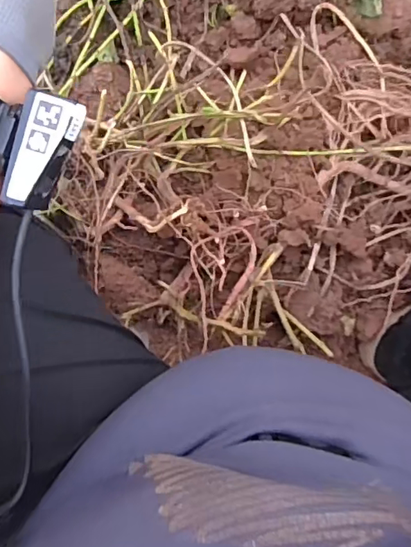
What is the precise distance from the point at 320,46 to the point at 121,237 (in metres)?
0.391

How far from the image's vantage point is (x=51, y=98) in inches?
10.35

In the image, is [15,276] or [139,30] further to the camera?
[139,30]

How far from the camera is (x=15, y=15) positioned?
0.258 meters

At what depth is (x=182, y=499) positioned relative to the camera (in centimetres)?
21.0

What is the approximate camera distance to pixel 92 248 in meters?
0.698

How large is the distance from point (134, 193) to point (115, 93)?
147 millimetres

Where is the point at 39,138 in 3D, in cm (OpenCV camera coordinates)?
(-9.4, -7.6, 26.7)

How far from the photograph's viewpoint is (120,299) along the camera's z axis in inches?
28.57

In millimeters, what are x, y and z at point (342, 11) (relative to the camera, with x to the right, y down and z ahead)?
(189, -360, 678)

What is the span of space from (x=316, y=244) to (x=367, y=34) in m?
0.297

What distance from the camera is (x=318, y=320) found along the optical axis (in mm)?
725

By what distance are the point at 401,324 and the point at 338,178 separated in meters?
0.205

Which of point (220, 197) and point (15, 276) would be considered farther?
point (220, 197)

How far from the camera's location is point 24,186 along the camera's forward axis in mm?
270

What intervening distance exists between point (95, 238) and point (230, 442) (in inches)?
16.29

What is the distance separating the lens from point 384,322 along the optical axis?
76.2cm

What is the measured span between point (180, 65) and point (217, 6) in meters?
0.107

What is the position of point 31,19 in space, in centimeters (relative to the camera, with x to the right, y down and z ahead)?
(-10.4, -15.3, 26.9)

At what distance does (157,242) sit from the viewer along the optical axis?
0.735m
